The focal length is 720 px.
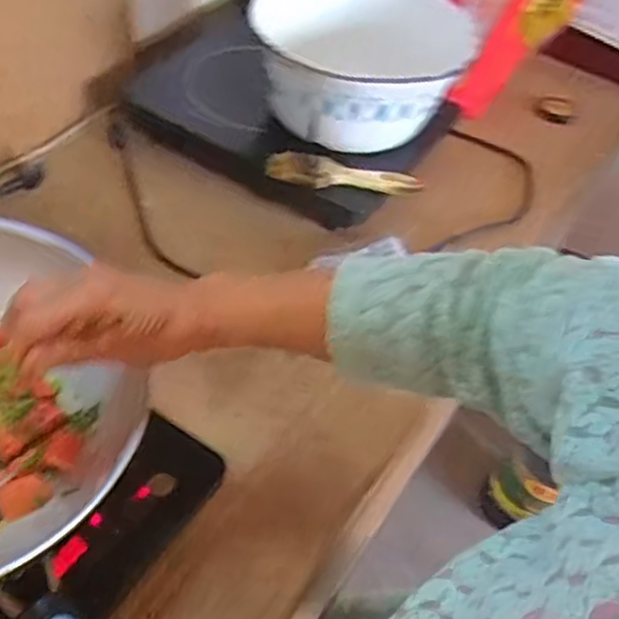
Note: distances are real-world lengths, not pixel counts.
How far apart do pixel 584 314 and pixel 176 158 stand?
691 mm

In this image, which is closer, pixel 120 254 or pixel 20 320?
pixel 20 320

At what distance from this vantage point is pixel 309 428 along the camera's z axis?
63.9cm

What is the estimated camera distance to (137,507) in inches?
20.47

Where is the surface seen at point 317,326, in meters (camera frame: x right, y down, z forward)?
(0.004, 0.012, 0.462)

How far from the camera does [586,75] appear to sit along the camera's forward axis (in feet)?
4.11

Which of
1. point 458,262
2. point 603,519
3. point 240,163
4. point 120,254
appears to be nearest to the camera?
point 603,519

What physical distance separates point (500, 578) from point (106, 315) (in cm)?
25.3

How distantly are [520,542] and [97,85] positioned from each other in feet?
2.58

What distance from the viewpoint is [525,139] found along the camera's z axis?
1105mm

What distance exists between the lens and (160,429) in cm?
56.4

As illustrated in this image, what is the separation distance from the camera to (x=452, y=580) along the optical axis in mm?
334

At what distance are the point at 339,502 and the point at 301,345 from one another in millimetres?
203

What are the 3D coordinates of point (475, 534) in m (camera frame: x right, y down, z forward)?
(0.338, 0.468, 1.511)

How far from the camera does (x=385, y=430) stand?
661mm

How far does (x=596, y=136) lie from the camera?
1.15 metres

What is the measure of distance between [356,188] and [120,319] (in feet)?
1.53

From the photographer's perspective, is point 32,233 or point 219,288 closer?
point 219,288

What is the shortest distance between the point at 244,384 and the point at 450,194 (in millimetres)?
464

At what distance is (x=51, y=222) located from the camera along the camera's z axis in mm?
805

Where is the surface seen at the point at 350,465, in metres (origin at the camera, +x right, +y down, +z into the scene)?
(0.035, 0.140, 0.638)

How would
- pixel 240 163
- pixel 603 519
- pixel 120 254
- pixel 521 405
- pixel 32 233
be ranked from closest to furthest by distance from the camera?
pixel 603 519 → pixel 521 405 → pixel 32 233 → pixel 120 254 → pixel 240 163

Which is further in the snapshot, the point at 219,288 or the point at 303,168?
the point at 303,168
